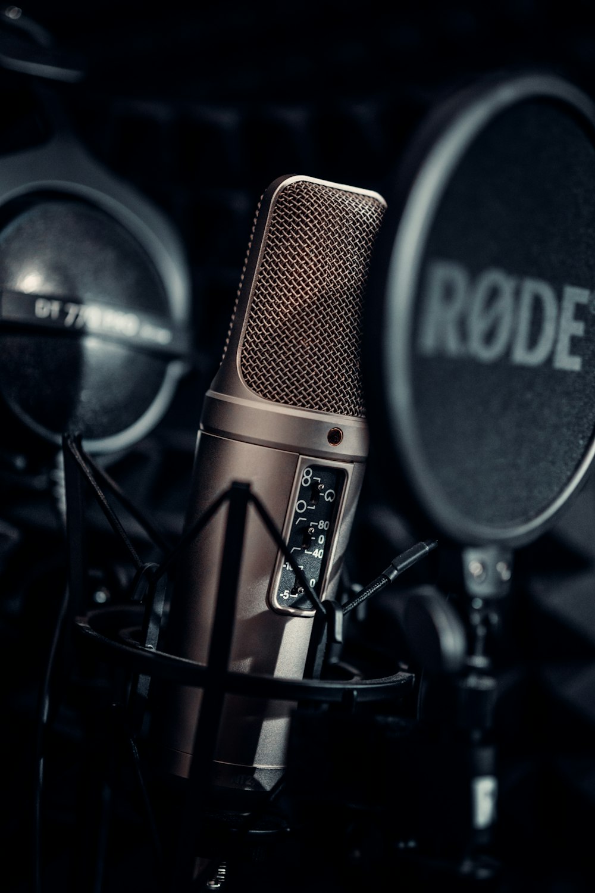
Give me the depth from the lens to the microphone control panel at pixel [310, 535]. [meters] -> 0.411 meters, roughly.
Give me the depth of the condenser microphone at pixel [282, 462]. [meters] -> 0.404 meters, roughly.
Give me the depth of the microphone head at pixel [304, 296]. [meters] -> 0.415 meters, roughly.
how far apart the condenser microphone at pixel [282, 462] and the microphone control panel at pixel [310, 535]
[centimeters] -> Straight line: 2.6 centimeters.
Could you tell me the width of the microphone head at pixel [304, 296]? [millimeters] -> Looks like 41 millimeters.
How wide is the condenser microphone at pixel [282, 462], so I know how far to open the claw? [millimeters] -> 55 millimeters or so.
